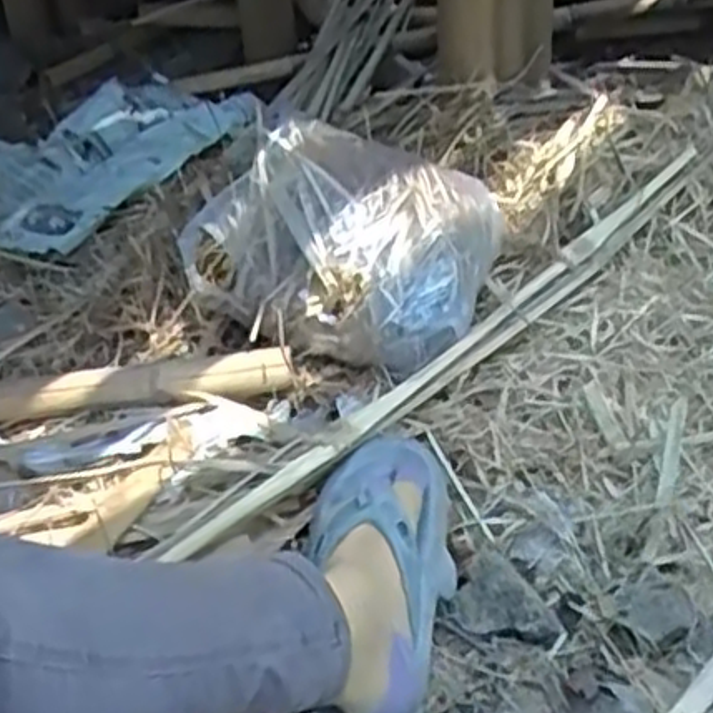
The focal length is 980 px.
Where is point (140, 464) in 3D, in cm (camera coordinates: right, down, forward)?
(-20.3, 10.1, 91.6)

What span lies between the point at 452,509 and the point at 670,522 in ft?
0.624

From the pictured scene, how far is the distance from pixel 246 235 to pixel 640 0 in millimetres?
986

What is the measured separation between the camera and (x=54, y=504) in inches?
34.34

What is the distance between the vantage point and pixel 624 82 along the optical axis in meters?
1.276

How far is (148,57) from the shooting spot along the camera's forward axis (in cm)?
170.9

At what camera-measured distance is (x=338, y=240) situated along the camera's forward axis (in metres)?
0.956

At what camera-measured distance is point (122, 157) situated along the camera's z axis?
140.7 cm

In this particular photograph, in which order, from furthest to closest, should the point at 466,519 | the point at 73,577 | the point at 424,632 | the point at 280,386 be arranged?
the point at 280,386, the point at 466,519, the point at 424,632, the point at 73,577

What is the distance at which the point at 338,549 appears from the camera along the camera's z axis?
0.791 metres

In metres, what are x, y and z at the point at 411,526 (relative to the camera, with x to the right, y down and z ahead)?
(0.045, 0.139, 0.799)

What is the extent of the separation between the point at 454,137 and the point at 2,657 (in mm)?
970

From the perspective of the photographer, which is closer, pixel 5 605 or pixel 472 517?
pixel 5 605

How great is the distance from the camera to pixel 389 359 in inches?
38.39

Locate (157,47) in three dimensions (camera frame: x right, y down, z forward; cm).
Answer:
(-34.0, -52.7, 168.1)

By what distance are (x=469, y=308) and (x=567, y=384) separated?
0.403 ft

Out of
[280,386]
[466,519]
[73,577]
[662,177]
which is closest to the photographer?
[73,577]

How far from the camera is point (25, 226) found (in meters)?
1.289

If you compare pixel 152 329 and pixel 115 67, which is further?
pixel 115 67

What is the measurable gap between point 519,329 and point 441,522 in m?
0.269

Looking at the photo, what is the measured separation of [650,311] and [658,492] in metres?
0.259

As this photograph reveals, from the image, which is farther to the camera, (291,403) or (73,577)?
(291,403)

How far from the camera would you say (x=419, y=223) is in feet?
3.188
